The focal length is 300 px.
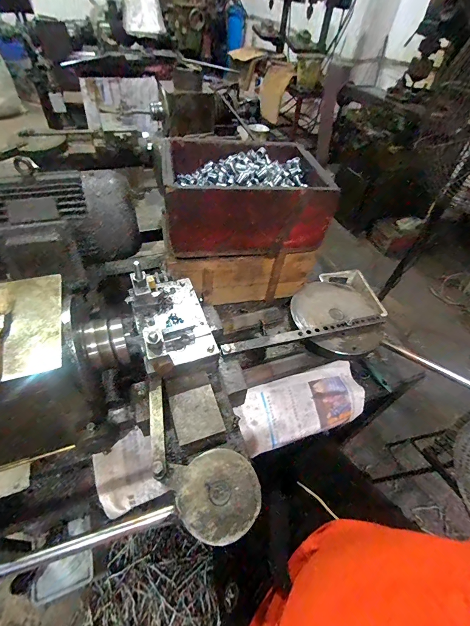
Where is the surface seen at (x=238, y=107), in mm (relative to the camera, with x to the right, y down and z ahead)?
(16, -854, 1223)

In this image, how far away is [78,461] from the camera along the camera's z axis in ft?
1.719

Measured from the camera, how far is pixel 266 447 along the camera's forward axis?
0.563 m

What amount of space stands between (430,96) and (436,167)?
0.472m

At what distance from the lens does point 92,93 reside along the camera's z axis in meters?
2.237

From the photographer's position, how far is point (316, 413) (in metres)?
0.602

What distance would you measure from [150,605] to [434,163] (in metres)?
2.947

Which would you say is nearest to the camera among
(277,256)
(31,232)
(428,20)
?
(31,232)

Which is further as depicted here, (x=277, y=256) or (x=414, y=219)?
(x=414, y=219)

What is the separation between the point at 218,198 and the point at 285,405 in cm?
43.0

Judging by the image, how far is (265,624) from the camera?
0.379 metres

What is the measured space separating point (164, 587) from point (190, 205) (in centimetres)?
104.2

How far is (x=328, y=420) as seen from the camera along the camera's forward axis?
0.607 metres

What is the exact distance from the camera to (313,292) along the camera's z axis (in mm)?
654

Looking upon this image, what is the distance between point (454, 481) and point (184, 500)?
59.9 cm

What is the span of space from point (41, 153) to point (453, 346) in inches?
87.95

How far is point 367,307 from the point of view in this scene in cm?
63.9

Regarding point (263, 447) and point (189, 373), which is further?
point (263, 447)

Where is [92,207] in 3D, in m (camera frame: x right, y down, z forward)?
(-0.286, -0.212, 0.594)

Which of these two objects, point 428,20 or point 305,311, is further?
point 428,20

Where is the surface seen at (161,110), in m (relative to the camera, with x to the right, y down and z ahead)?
(-0.282, -0.776, 1.127)

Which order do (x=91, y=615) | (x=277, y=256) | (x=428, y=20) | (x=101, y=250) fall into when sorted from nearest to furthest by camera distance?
(x=101, y=250)
(x=277, y=256)
(x=91, y=615)
(x=428, y=20)

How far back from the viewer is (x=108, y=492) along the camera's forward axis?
507 mm
